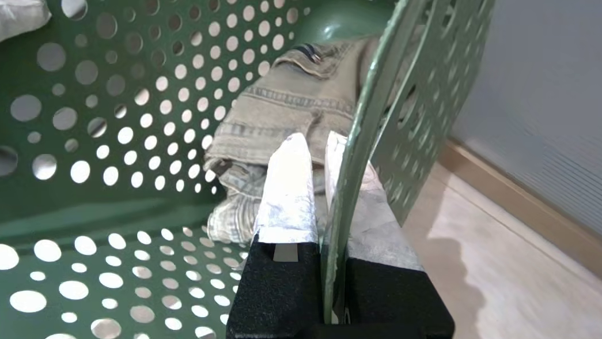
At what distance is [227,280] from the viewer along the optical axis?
0.32 metres

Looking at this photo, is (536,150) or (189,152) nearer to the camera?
(189,152)

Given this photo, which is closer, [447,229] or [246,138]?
[246,138]

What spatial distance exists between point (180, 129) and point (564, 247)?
70.0 cm

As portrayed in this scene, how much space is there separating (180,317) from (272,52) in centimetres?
28.0

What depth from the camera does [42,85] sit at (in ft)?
0.73

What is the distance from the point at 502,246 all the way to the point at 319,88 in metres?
0.52

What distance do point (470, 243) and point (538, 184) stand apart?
160 millimetres

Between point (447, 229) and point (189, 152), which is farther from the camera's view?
point (447, 229)

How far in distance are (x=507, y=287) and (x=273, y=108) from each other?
538 millimetres

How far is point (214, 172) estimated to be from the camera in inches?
14.54

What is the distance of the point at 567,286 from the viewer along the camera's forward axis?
2.153ft

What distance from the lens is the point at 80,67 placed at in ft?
0.78

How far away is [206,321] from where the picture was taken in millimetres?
258

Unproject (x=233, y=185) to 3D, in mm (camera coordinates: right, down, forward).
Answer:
(-69, 15, 369)

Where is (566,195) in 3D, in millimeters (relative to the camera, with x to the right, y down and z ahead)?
(457, 44, 645)

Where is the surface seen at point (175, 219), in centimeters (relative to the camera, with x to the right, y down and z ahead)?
(-12.3, 4.9, 35.5)

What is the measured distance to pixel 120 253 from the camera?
0.917ft

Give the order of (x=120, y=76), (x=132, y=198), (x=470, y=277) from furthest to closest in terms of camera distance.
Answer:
(x=470, y=277) → (x=132, y=198) → (x=120, y=76)

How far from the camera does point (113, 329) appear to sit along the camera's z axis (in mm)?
219

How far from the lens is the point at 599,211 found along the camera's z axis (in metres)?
0.64

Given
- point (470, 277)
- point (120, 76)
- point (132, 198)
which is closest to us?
point (120, 76)

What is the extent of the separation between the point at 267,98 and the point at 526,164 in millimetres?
518
